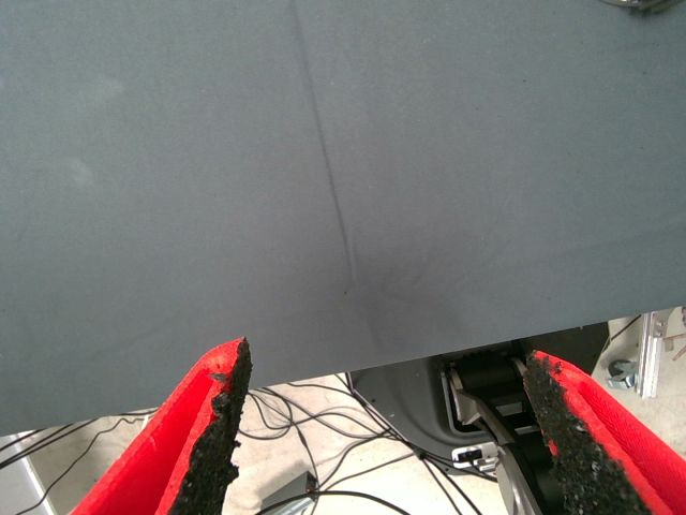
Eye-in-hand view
> Give the pixel coordinates of the floor.
(x=322, y=430)
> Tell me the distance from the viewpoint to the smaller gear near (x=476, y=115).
smaller gear not found
